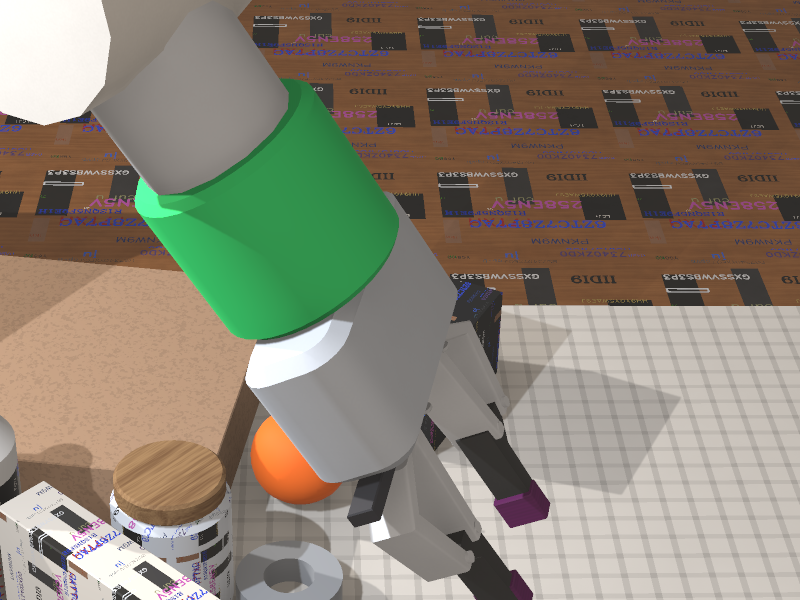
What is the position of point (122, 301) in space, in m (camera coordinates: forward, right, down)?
(1.257, -0.202, 0.001)

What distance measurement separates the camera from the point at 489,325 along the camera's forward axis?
124.5 cm

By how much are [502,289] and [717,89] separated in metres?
0.839

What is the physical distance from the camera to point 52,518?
98.9 centimetres

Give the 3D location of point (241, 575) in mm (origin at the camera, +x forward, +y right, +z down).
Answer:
(1066, -98, 170)

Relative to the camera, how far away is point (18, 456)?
1.100 metres

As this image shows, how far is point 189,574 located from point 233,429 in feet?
0.509

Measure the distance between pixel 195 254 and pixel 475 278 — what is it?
206.3cm

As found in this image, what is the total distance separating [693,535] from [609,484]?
0.072 m

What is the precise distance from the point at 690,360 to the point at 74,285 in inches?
18.32

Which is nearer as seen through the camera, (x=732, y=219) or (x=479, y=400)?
(x=479, y=400)

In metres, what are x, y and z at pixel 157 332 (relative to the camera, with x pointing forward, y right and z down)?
(1.224, -0.172, 0.023)

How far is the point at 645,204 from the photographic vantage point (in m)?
2.831

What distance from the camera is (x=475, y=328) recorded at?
3.996ft

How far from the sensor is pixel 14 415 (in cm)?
113.7

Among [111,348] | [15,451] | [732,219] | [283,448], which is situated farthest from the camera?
[732,219]

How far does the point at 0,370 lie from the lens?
1179 mm

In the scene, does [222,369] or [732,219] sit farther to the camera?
[732,219]

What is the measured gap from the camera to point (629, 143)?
9.886ft

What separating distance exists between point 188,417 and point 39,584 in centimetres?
18.1

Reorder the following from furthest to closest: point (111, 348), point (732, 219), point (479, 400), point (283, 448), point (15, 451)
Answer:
point (732, 219) → point (111, 348) → point (283, 448) → point (15, 451) → point (479, 400)

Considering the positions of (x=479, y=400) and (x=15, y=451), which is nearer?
(x=479, y=400)

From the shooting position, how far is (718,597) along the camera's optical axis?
1090 millimetres
